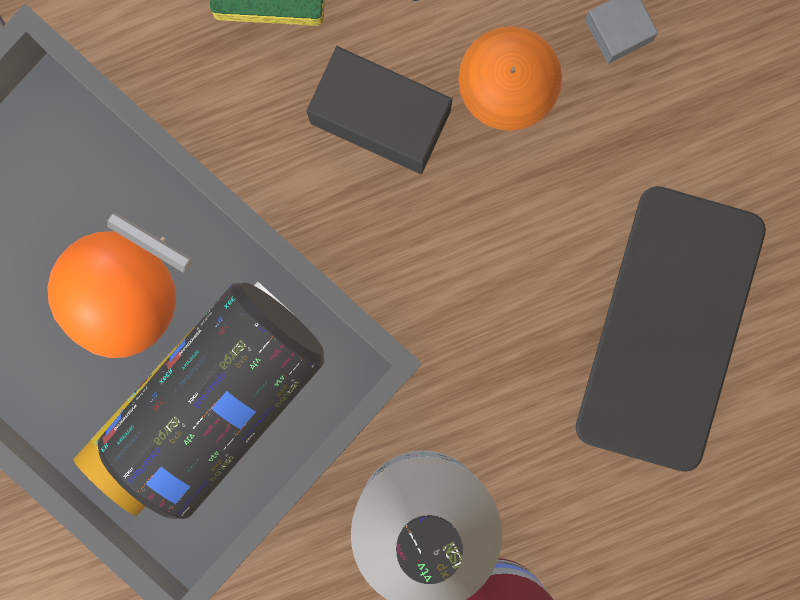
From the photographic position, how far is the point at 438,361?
1.262m

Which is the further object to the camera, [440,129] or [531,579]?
[440,129]

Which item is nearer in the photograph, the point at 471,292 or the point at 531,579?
the point at 531,579

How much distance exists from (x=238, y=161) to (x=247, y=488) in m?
0.193

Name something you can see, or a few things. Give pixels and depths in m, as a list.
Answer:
- block [620,27]: 1.241 m

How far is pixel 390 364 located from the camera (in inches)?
49.56

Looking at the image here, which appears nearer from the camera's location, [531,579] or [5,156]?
[531,579]

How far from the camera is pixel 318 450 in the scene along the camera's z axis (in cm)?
118.5

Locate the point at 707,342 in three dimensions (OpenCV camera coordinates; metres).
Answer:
(0.180, 0.025, 1.254)

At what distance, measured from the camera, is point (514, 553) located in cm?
125.6

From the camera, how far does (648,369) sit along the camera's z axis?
4.112 feet

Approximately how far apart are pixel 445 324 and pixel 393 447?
7.9 centimetres

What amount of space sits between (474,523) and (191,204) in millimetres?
320

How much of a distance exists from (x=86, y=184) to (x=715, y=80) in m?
0.378

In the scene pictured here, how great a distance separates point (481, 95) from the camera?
122.1 cm

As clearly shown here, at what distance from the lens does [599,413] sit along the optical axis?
125.2 centimetres

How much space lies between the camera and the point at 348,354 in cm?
125.9

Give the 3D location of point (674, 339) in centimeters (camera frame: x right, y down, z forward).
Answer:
(16.1, 2.3, 125.4)
